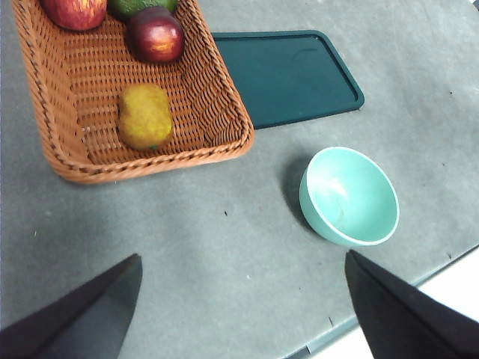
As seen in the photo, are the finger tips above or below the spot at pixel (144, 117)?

below

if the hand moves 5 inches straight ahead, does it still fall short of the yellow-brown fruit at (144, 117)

yes

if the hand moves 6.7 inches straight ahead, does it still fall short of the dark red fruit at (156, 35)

yes

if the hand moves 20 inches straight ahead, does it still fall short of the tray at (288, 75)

no

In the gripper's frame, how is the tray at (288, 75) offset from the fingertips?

right by 2.6 inches; up by 1.6 inches; forward by 17.2 inches

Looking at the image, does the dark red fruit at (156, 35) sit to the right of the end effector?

no

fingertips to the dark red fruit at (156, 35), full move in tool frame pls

left by 3.9 inches; up by 3.5 inches; forward by 12.1 inches

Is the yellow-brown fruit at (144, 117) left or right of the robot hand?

left

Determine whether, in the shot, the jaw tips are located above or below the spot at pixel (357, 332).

above

